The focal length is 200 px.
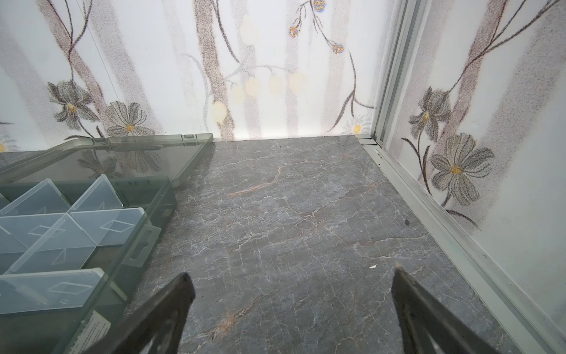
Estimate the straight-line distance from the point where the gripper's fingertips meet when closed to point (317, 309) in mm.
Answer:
122

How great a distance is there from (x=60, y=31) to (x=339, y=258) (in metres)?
0.588

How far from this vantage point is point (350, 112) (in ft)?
1.514

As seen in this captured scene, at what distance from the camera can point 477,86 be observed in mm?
275

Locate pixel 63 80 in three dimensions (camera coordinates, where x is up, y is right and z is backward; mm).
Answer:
(170, -442, -395)

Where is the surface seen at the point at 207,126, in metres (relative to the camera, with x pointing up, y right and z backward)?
(0.101, -0.183, -0.464)

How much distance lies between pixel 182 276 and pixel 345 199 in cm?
26.2

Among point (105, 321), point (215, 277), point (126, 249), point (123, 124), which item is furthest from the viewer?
point (123, 124)

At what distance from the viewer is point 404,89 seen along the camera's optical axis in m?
0.385

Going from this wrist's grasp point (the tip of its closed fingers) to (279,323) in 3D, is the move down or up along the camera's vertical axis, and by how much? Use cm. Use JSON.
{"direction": "down", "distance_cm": 7.8}

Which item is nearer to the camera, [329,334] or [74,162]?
[329,334]

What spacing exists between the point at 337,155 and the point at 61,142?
61.9 centimetres

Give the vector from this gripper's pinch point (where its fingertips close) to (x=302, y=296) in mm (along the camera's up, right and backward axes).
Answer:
(-64, 11, -106)

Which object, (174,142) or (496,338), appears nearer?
(496,338)

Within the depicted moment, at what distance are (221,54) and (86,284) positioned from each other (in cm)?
38.3

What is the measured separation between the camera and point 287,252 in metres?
0.238

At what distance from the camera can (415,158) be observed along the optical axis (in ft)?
1.234

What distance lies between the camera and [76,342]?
13.8 cm

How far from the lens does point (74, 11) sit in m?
0.348

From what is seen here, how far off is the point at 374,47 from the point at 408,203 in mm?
293

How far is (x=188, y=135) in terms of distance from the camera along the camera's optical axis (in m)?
0.466

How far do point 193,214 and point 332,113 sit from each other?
349 millimetres

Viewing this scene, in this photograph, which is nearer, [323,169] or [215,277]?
[215,277]

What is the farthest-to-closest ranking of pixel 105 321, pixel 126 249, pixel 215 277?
1. pixel 215 277
2. pixel 126 249
3. pixel 105 321

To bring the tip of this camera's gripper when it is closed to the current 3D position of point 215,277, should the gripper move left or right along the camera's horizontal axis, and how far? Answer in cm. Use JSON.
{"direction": "left", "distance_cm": 8.1}

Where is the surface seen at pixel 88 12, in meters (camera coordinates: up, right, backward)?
(0.263, -0.348, -0.351)

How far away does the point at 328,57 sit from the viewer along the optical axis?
40.2 cm
